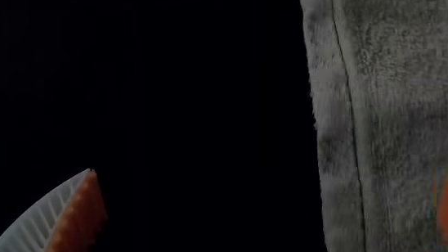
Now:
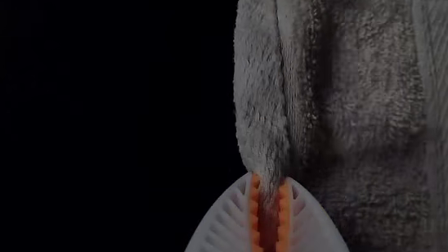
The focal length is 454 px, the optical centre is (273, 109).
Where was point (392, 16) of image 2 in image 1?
out of view
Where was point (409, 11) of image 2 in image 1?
out of view
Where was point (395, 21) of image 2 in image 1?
out of view
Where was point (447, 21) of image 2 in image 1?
out of view
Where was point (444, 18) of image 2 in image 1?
out of view
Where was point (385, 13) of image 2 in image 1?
out of view
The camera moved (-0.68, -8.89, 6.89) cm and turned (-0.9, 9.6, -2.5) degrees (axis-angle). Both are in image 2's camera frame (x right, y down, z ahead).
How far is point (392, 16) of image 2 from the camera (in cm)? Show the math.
Same point in image 1: out of view, so can't triangulate
Estimated depth ~ 14.9 cm
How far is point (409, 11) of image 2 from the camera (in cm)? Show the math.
Same point in image 1: out of view, so can't triangulate
Estimated depth ~ 15.0 cm
